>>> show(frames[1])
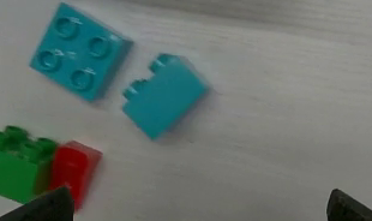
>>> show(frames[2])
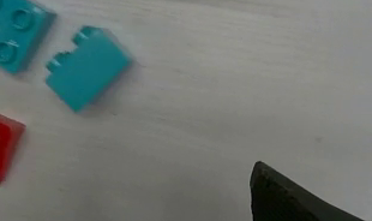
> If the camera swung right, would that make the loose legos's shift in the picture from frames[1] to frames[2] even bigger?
yes
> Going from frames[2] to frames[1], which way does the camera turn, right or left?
left
